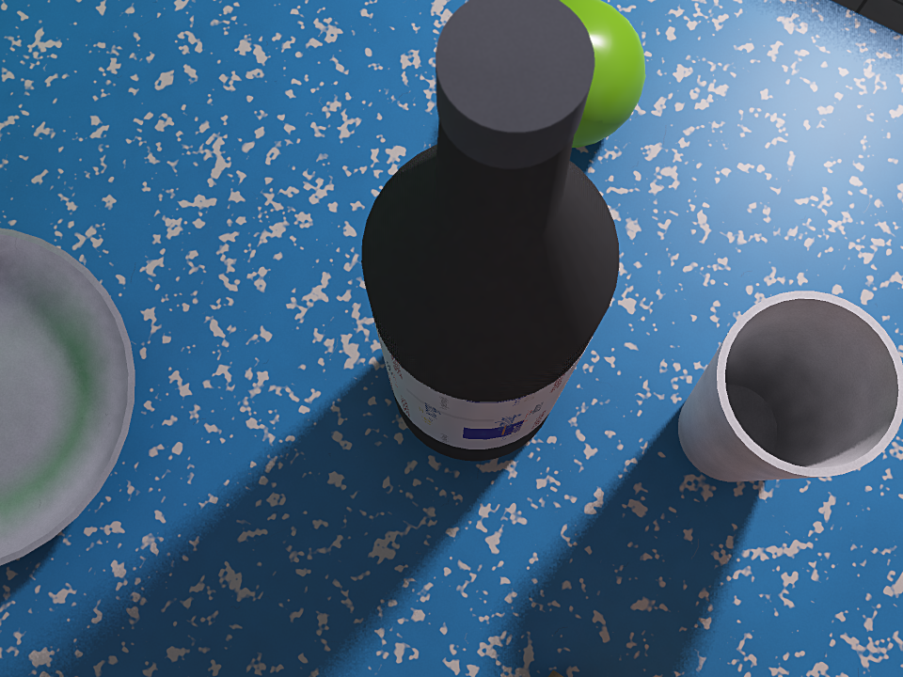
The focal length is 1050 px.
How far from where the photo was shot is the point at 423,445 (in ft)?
1.58

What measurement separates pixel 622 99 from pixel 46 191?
0.28 metres

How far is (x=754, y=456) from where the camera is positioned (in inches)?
14.71

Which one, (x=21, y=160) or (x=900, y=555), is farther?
(x=21, y=160)

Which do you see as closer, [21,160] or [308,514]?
[308,514]

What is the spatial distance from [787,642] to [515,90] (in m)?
0.35

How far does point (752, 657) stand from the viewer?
0.46 m

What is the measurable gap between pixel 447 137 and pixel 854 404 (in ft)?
0.84

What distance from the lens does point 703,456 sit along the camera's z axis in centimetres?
44.9

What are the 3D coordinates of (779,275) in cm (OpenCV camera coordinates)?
(15.7, -3.0, 50.3)

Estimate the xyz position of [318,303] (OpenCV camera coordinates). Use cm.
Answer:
(-6.3, -1.7, 49.8)

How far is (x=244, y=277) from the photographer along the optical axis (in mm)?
501

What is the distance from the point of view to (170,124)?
1.706 feet

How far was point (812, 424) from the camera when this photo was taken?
1.456 ft

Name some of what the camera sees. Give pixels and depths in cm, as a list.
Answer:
- cup (795, 393): 45.6 cm

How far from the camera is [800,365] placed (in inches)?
17.21

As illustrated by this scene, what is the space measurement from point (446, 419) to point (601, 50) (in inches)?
7.38
